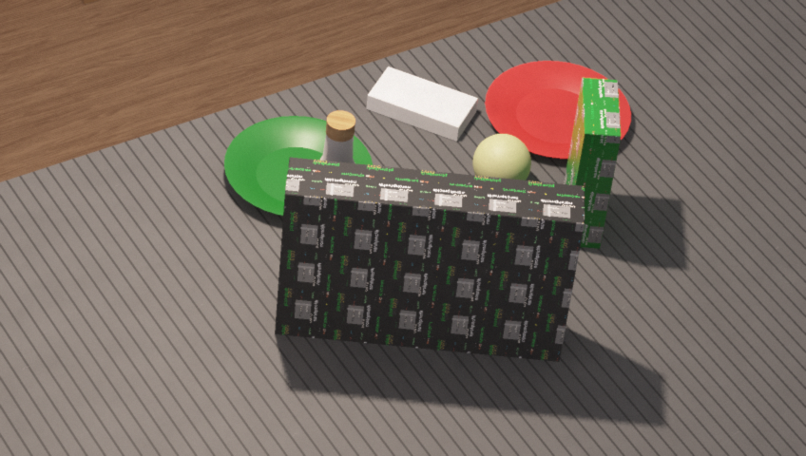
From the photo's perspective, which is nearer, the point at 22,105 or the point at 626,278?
the point at 626,278

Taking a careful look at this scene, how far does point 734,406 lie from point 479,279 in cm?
31.1

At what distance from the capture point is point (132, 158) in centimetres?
304.2

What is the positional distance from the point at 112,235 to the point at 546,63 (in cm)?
59.1

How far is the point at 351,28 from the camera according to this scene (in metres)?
4.681

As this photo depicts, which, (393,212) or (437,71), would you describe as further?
(437,71)

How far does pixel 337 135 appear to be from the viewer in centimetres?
276.6

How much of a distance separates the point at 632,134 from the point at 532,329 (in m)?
0.402

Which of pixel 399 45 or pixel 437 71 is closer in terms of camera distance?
pixel 437 71

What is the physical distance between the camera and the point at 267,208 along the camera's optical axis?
9.759 ft

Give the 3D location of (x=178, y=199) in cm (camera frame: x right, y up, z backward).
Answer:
(-25.3, 3.3, -300.0)

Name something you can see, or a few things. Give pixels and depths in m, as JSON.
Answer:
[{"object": "ball", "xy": [502, 158], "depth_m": 3.006}]

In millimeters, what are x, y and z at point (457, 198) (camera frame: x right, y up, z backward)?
(56, 31, -2735)

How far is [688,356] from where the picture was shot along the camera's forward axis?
2889mm

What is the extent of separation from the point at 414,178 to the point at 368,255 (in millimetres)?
95

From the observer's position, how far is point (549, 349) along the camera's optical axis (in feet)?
9.361

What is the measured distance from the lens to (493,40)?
324.8cm

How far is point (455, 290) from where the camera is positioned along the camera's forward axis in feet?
9.184
